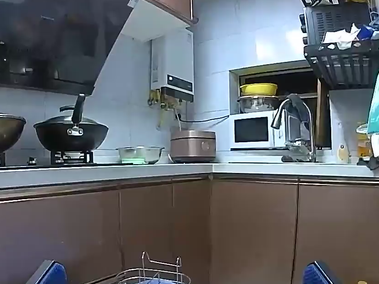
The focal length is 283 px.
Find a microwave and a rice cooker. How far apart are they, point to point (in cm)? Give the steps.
Microwave: at (252, 131), depth: about 183.8 cm
Rice cooker: at (193, 145), depth: about 177.9 cm
Offset across the image: about 41.1 cm
Depth offset = 183.8 - 177.9 = 5.9 cm
Straight-line distance = sqrt(offset across the image^2 + depth offset^2) = sqrt(41.1^2 + 5.9^2) = 41.5 cm
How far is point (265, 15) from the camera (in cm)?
173.3
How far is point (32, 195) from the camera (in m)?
0.696
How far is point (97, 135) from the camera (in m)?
1.102
